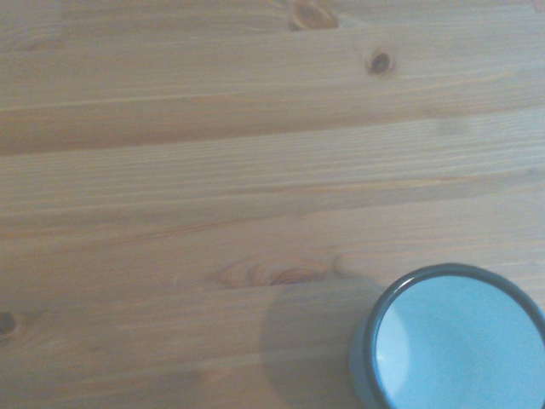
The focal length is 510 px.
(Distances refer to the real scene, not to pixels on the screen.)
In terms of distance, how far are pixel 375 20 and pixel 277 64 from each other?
0.082 metres

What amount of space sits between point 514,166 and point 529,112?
0.144 feet

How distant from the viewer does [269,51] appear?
1.220ft

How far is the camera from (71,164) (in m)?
0.341

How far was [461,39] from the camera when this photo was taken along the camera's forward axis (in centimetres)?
38.1

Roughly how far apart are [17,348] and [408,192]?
261mm

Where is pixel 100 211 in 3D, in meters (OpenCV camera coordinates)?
(-0.109, 0.001, 0.333)

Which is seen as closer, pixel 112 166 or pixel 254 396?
pixel 254 396

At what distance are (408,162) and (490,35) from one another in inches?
4.83

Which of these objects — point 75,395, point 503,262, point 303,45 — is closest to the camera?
point 75,395

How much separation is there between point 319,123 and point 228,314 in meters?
0.143

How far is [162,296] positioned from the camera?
1.043 feet

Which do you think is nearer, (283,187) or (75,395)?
(75,395)

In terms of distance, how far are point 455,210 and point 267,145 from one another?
0.430ft

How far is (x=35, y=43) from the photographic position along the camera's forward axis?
14.44 inches

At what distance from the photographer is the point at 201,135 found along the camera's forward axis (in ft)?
1.150

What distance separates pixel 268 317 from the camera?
31.6cm

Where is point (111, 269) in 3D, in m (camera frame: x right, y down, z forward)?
(-0.098, 0.037, 0.322)

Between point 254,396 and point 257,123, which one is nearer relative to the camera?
point 254,396

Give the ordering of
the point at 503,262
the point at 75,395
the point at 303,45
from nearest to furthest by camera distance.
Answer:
1. the point at 75,395
2. the point at 503,262
3. the point at 303,45

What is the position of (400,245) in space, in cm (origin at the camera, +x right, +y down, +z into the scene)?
(8.4, 2.3, 33.2)

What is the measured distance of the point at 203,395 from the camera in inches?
11.88

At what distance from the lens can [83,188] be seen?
337 mm
